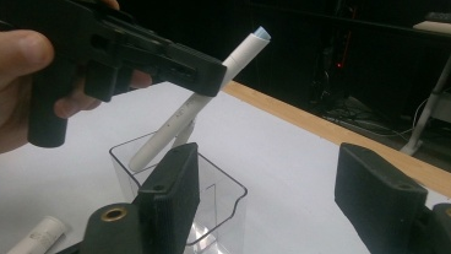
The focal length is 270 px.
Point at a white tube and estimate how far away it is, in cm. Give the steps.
Location: (27, 253)
Endpoints: (27, 235), (43, 252)
Size in the image = sqrt((43 - 27)**2 + (252 - 235)**2) = 23 px
True size ~ 2.2 cm
Distance from the camera = focal length * true size / size in the image = 270 * 2.2 / 23 = 25.8 cm
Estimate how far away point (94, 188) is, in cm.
34.5
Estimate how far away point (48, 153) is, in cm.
40.2
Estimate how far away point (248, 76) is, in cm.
163.2
